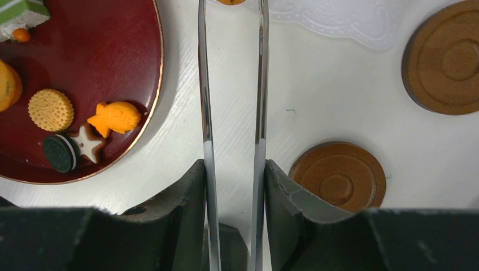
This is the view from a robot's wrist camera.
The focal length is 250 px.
Are my fingertips within 28 centimeters of the orange fish-shaped sweet? Reply YES or NO. YES
Would you need to slide right to line up with the brown coaster near [336, 169]? Reply YES or NO. YES
